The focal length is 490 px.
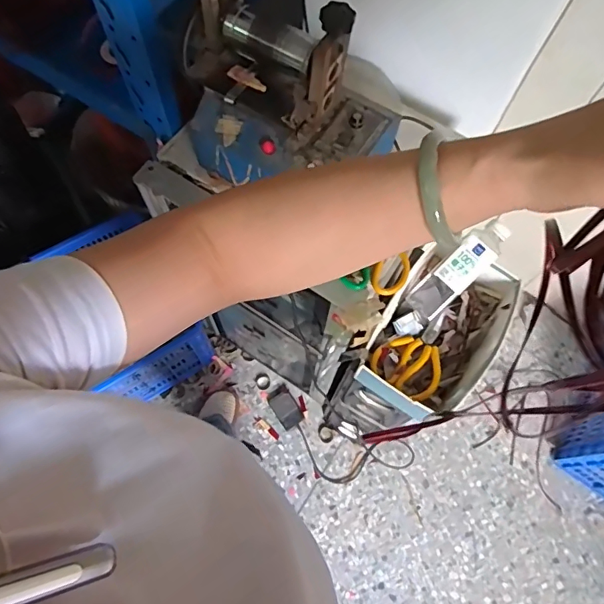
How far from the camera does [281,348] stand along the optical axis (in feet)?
4.910

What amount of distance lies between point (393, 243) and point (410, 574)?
1319 millimetres

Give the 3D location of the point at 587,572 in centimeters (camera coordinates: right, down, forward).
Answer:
(79.2, 74.9, 135.9)

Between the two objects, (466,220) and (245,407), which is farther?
(245,407)

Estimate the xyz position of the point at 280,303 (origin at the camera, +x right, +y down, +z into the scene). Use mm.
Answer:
(-41, 2, 934)

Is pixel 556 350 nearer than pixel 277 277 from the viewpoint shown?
No

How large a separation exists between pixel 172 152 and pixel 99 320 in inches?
23.99

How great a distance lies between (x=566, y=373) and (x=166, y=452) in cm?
153.7

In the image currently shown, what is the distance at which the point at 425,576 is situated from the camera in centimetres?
133.5

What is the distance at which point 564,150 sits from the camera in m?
0.229

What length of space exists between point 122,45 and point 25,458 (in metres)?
0.639

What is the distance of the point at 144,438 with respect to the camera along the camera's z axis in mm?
268

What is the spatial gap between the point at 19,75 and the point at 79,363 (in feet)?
5.392

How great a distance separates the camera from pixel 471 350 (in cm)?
88.9

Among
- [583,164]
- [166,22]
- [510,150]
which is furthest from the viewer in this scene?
[166,22]

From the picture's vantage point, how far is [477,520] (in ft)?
4.544

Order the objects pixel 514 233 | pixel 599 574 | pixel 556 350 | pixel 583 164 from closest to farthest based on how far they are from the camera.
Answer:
1. pixel 583 164
2. pixel 514 233
3. pixel 599 574
4. pixel 556 350

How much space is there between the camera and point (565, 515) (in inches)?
54.89

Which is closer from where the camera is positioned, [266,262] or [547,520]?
[266,262]

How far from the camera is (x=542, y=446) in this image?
1479mm

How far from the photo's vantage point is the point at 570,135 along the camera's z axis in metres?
0.232

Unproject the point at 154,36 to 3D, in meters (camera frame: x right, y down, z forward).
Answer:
(-0.202, -0.365, 0.674)

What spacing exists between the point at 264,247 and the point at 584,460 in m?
1.352
